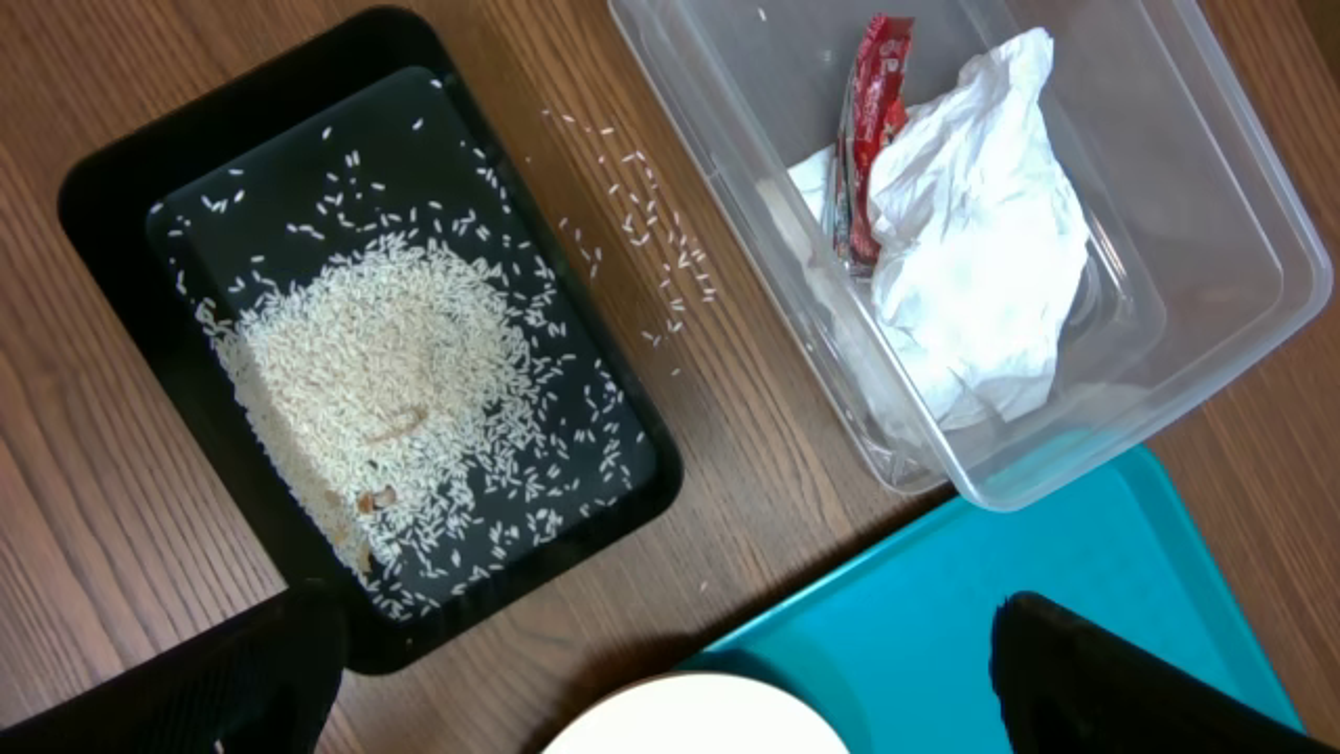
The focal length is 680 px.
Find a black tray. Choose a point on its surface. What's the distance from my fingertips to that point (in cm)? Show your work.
Where the fingertips would meet: at (667, 621), depth ≈ 9.5 cm
Black tray: at (365, 80), depth ≈ 34.1 cm
Ahead = object depth - fingertip depth = 34.1 - 9.5 = 24.6 cm
Right of the fingertips ≈ -15.5 cm
Down from the fingertips ≈ -18.5 cm
Straight-line distance = sqrt(ahead^2 + right^2 + down^2) = sqrt(24.6^2 + (-15.5)^2 + (-18.5)^2) = 34.5 cm
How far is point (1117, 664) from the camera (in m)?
0.072
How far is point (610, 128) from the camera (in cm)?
35.6
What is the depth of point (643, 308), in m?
0.359
